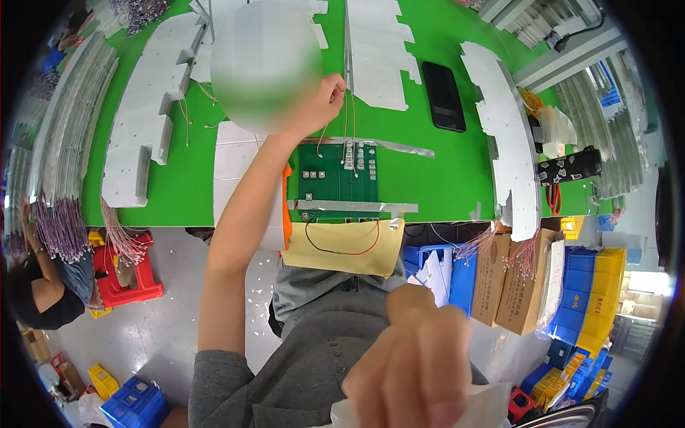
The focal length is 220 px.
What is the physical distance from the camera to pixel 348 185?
32.3 centimetres

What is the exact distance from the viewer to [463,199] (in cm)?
35.7

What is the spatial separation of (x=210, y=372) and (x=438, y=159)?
1.494 feet

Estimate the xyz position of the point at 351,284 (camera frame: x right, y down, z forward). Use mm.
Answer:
(29, 147, 460)

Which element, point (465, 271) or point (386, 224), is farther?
point (465, 271)

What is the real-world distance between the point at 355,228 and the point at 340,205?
4.1 centimetres

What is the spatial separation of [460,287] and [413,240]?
0.379 meters

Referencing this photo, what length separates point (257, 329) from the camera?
98.9 cm

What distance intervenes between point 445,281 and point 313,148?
1.088 metres

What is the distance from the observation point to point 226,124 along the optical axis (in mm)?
291

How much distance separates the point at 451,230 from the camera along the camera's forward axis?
1.153 m

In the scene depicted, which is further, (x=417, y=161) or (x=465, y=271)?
(x=465, y=271)

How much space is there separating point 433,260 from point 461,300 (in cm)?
33.3

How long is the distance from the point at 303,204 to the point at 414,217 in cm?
17.6

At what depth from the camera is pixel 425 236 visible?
1098mm

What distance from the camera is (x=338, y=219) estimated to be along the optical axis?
12.67 inches

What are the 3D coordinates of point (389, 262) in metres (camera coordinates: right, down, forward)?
(0.090, 0.081, 0.373)

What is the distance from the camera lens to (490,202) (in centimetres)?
36.4

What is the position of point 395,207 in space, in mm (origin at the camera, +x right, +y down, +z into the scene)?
(90, -15, 334)

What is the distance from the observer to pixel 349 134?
327mm
